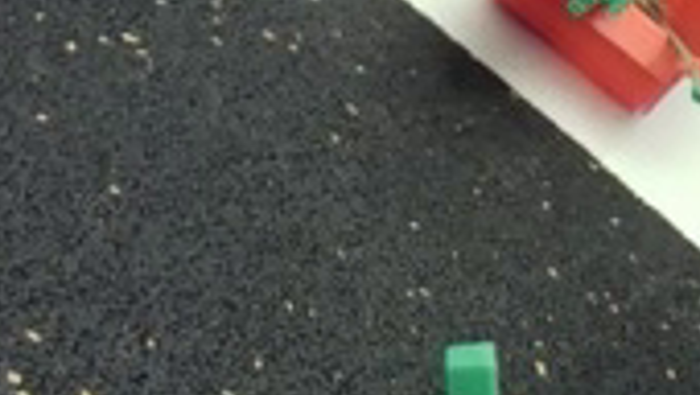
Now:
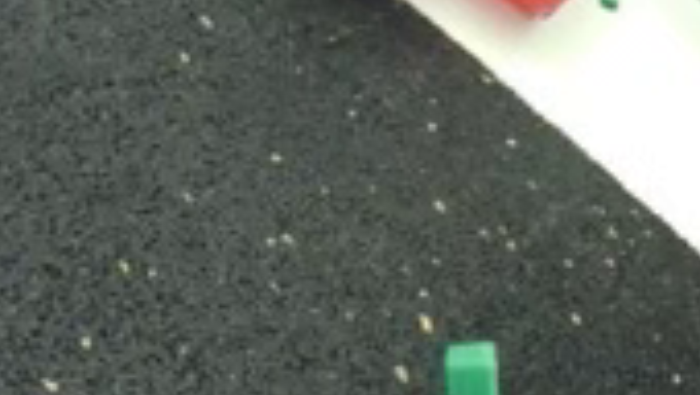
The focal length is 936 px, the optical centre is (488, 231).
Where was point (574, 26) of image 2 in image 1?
[671, 120]
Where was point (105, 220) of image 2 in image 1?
[272, 267]
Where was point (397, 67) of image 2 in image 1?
[515, 154]
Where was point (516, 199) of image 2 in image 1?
[620, 269]
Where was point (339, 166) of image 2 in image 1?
[467, 234]
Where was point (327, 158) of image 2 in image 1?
[456, 227]
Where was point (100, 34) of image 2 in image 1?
[264, 115]
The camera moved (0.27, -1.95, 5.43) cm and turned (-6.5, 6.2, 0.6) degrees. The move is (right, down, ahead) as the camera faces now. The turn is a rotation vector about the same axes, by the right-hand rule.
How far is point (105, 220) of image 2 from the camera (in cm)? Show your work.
Match in image 1: (272, 267)
Lens distortion: too large to triangulate
Estimated depth ≈ 26.3 cm
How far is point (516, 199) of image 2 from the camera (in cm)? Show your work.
Match in image 1: (620, 269)
Lens distortion: small
With the camera's turn undone = (620, 269) rotated by (6.5, -6.2, -0.6) degrees = (518, 162)
Shift in y = 162 − 199 = -37 px
Pixels from centre = 162 − 231 = -69 px
Depth = (focal length × move down − pixels from centre × move ahead) / shift = (936 × (-1.95) − (-69) × 5.43) / (-37) = (-1825.2 − (-374.67)) / (-37) = -1450.53 / (-37) = 39.2 cm
